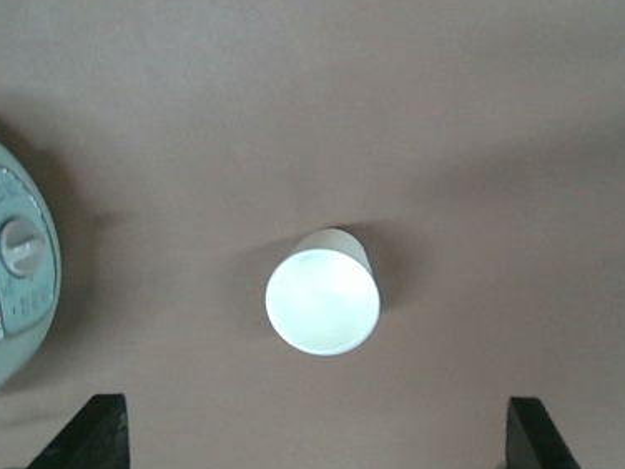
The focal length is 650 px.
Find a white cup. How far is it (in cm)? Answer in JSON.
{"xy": [324, 301], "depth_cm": 44.0}
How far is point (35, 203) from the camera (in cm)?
46.6
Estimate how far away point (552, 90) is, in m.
0.484
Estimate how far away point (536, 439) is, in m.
0.128
